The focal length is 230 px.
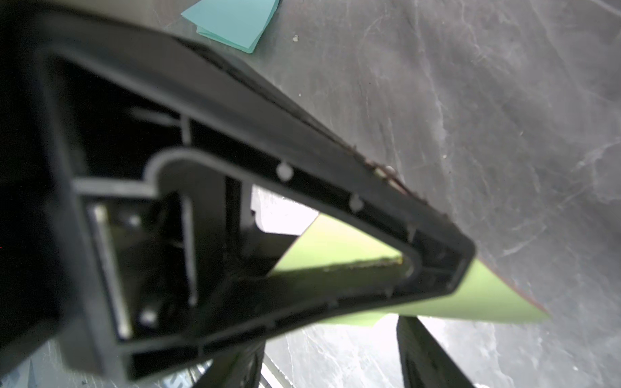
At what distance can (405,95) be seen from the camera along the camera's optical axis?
150mm

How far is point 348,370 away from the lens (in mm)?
183

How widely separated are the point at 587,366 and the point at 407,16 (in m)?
0.23

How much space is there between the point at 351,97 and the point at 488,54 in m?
0.09

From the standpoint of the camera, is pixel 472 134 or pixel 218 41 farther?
pixel 218 41

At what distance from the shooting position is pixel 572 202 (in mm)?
120

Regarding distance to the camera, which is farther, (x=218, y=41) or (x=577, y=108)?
(x=218, y=41)

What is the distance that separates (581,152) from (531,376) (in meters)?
0.13

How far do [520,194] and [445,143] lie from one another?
1.99 inches

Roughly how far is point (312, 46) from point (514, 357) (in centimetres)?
24.1

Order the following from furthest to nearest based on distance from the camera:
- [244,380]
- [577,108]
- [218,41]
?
[218,41] > [577,108] > [244,380]

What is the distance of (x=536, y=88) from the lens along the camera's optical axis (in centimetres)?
12.2

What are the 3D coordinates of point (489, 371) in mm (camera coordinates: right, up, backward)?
(116, -108, -143)

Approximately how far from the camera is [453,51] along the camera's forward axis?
137mm

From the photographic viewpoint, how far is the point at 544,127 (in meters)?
0.12

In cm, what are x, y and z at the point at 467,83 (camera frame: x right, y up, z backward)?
(9.7, 6.4, -13.6)

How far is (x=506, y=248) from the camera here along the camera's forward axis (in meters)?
0.13

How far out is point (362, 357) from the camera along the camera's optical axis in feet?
0.58

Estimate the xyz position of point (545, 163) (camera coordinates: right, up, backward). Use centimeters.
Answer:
(13.5, 1.6, -12.3)

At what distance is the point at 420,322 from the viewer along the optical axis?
82 mm

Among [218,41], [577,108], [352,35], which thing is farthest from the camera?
[218,41]

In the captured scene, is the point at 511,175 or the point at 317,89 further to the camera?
the point at 317,89

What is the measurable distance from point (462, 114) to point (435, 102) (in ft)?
0.06
